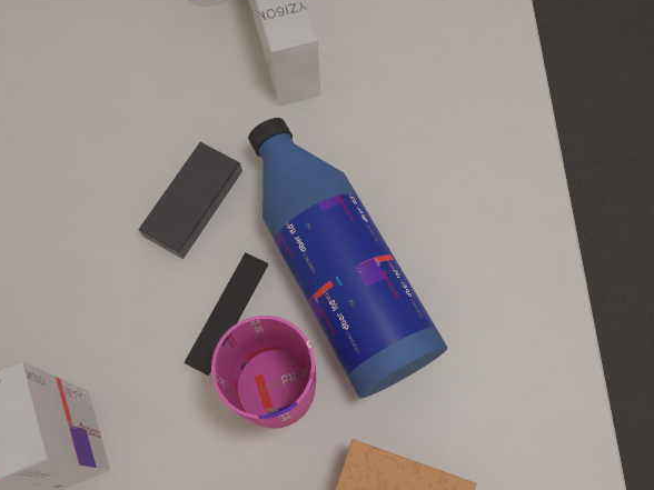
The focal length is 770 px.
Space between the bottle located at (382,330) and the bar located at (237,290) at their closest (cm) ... 1.8
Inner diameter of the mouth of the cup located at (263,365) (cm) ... 5.7
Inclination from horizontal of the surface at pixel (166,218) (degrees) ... 0
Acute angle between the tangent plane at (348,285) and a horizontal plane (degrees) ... 13
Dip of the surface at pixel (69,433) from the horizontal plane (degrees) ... 90
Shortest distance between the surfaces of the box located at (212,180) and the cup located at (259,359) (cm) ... 8.8
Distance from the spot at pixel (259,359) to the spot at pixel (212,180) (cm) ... 13.6
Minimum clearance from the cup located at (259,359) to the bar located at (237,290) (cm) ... 1.8
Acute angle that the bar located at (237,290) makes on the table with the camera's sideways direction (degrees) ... 64
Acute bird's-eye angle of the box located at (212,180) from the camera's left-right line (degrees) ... 60
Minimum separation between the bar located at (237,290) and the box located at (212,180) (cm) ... 3.8
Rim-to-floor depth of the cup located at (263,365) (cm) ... 8.3
